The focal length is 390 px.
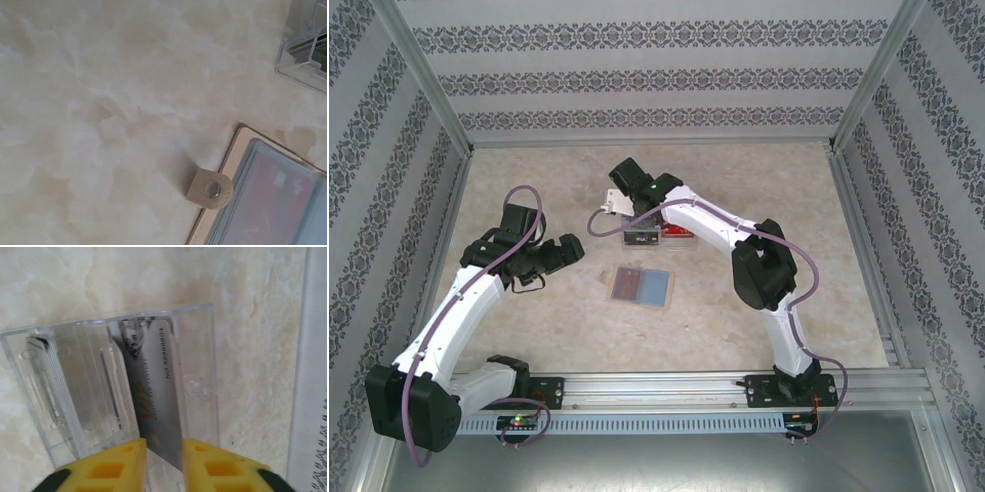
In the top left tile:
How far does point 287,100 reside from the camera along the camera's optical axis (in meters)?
0.29

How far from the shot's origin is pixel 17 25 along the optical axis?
0.692 feet

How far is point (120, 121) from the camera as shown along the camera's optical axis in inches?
9.30

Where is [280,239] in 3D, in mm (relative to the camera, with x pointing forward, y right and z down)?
(279, 84, 84)

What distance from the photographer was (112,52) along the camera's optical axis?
0.764 ft

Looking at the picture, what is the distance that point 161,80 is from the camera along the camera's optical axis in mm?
246

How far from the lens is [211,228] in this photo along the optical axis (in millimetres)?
259

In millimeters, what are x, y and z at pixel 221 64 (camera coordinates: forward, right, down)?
(264, 39, -38)

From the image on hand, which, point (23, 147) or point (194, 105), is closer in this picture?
point (23, 147)

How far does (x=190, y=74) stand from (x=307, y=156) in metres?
0.12

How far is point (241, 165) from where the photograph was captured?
10.44 inches

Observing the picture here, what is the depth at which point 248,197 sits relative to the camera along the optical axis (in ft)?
0.88

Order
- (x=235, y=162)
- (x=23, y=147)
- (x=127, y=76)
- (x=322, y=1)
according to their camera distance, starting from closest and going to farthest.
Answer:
(x=23, y=147)
(x=127, y=76)
(x=235, y=162)
(x=322, y=1)

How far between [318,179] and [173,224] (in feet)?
0.38

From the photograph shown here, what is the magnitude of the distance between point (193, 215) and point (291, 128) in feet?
0.33

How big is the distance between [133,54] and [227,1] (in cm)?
7.5

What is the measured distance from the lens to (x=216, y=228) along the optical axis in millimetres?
260

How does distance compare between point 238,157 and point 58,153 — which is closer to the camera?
point 58,153

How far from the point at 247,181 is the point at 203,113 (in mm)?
57

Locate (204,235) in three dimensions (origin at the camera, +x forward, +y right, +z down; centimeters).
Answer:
(25.8, 2.7, 7.5)

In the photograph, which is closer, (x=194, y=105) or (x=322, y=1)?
(x=194, y=105)

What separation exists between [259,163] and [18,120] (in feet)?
0.52

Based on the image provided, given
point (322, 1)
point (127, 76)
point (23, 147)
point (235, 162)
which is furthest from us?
point (322, 1)
